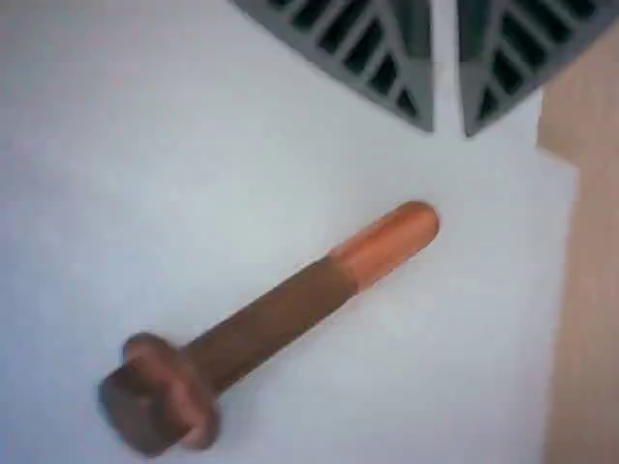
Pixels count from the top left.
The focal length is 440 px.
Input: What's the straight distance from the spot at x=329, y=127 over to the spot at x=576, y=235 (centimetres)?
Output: 9.4
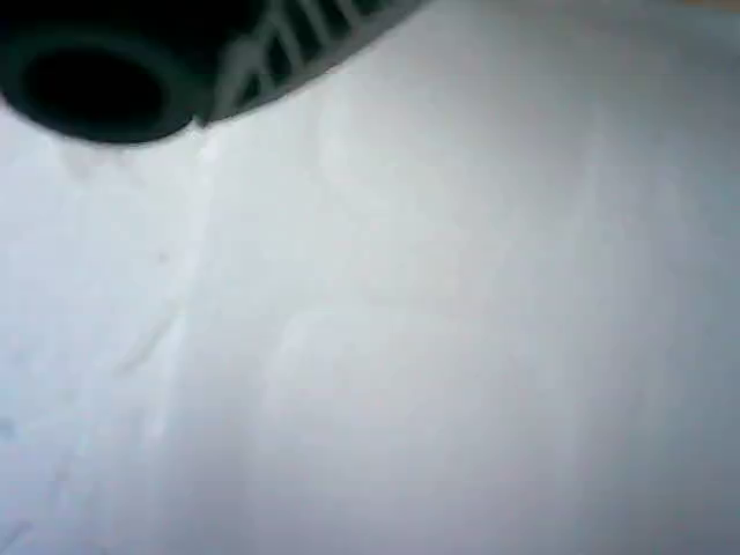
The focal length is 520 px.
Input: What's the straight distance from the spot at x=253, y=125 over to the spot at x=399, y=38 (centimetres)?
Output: 6.1
